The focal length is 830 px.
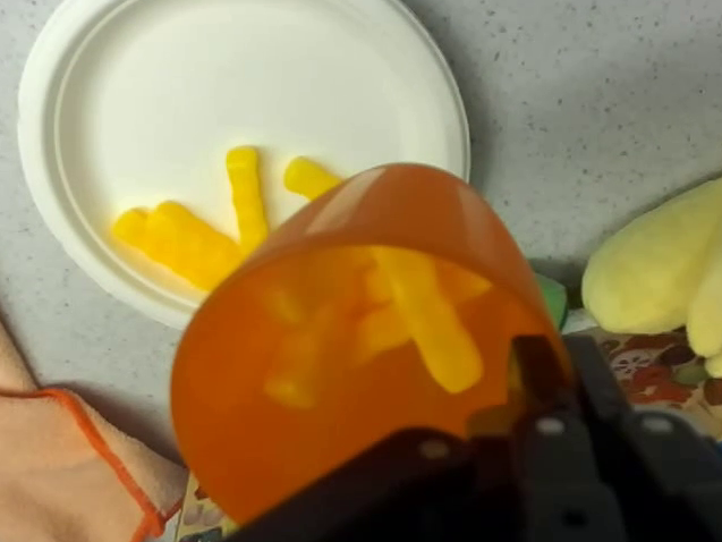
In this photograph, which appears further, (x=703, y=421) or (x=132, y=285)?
(x=132, y=285)

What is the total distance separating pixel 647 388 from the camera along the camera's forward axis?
0.352 metres

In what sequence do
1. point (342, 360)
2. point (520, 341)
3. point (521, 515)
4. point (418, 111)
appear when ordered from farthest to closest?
point (418, 111)
point (342, 360)
point (520, 341)
point (521, 515)

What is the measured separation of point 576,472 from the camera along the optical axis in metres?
0.111

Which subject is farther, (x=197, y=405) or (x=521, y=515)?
(x=197, y=405)

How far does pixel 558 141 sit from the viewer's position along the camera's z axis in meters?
0.347

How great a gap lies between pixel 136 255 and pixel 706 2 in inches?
9.96

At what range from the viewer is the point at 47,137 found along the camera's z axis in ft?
1.080

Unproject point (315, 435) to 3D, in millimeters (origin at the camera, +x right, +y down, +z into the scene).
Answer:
(-10, 38, 192)

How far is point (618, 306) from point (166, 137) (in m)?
0.198

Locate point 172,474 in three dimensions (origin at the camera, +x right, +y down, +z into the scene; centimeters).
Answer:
(-9.6, 10.4, 42.8)

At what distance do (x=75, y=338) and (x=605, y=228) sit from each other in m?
0.255

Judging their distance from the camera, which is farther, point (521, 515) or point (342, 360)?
point (342, 360)

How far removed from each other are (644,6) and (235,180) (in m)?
0.175

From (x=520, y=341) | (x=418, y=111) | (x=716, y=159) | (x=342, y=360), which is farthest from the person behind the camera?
(x=716, y=159)

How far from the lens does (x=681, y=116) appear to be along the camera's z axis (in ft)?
1.117

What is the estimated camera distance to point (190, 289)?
1.219ft

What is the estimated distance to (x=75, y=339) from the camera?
405mm

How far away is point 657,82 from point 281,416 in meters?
0.227

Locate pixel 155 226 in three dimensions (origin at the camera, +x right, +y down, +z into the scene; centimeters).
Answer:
(-8.6, -1.9, 35.4)

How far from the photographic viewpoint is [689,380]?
1.142ft

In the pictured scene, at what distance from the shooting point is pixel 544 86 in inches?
13.16

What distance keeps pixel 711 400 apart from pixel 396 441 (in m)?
0.258
